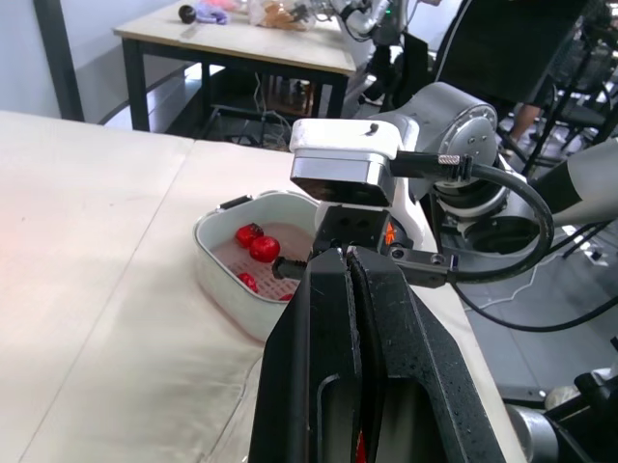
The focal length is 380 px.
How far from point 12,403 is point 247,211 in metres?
0.268

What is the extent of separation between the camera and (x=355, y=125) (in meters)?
0.154

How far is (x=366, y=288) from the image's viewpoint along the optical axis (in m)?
0.073

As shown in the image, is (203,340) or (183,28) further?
(183,28)

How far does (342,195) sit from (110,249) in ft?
1.208

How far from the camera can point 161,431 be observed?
29.0 cm

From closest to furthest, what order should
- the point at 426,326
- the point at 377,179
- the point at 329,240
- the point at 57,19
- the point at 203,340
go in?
the point at 426,326 < the point at 377,179 < the point at 329,240 < the point at 203,340 < the point at 57,19

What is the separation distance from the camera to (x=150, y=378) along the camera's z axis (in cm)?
32.3

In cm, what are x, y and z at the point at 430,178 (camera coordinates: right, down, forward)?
(4.8, -2.3, 15.5)

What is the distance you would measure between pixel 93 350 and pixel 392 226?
29.4 centimetres

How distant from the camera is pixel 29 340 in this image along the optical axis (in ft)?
1.113

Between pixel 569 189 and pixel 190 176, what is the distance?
498 millimetres

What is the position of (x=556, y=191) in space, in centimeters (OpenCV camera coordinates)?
(21.2, -3.8, 32.8)

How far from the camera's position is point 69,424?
287 mm

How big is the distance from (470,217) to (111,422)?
33.3 cm

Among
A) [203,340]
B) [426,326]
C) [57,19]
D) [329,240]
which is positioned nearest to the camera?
[426,326]

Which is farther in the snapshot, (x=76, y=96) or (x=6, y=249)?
(x=76, y=96)

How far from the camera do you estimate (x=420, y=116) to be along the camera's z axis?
26.0cm

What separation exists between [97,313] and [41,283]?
0.263 ft

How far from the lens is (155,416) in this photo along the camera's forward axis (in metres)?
0.298

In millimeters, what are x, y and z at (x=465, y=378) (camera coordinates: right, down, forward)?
(25, 23, 62)

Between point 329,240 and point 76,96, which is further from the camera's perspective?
point 76,96

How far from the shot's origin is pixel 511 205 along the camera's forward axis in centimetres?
31.6
